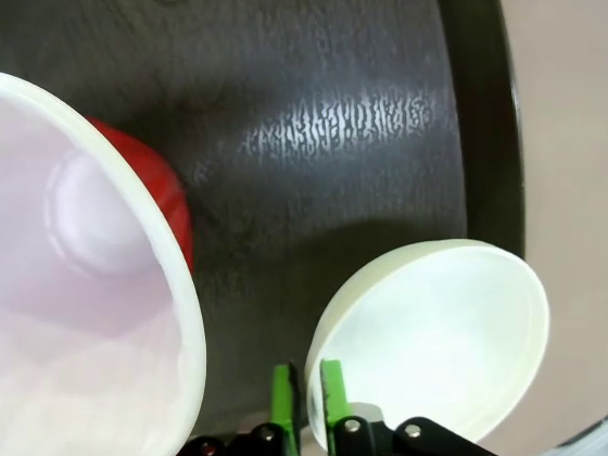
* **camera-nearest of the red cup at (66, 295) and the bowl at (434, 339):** the red cup
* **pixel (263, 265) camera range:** 172 millimeters
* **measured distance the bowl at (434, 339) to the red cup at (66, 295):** 154 millimeters
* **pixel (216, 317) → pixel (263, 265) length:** 33 millimeters
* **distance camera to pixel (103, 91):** 141 millimeters
